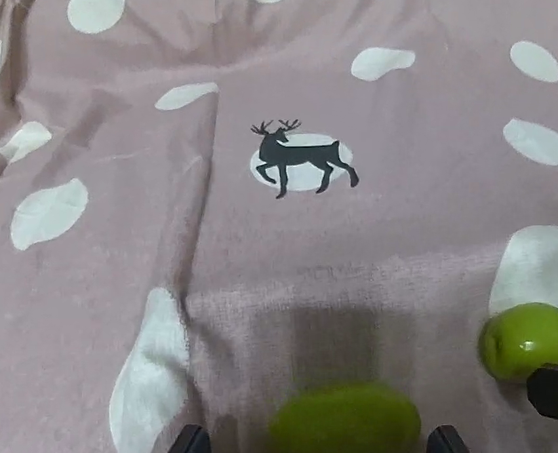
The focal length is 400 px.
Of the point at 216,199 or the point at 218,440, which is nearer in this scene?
the point at 218,440

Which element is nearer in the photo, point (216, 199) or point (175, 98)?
point (216, 199)

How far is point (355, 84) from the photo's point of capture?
369 mm

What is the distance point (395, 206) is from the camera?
225 millimetres

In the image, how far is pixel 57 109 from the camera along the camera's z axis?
1.278 feet

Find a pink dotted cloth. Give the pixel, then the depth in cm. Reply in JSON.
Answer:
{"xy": [322, 75], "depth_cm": 39.6}

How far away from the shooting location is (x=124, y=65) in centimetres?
41.0

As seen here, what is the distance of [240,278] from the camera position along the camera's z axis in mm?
165

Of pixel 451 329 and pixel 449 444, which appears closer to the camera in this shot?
pixel 449 444

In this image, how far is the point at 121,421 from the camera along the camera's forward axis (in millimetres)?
146

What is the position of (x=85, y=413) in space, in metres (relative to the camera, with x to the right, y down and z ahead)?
(-0.088, 0.077, 0.151)

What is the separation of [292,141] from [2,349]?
0.765 feet

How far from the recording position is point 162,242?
19.7 centimetres

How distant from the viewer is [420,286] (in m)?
0.16

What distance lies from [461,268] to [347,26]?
0.35m

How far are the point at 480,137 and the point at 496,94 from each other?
0.320ft

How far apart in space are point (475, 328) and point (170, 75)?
0.40m

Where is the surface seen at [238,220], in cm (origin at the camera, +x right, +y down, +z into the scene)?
(-2.2, -0.4, 22.2)
